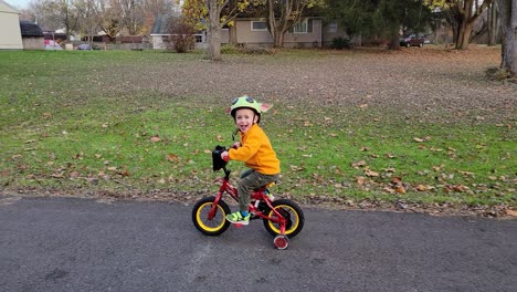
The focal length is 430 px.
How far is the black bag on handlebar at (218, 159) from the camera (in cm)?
428.3
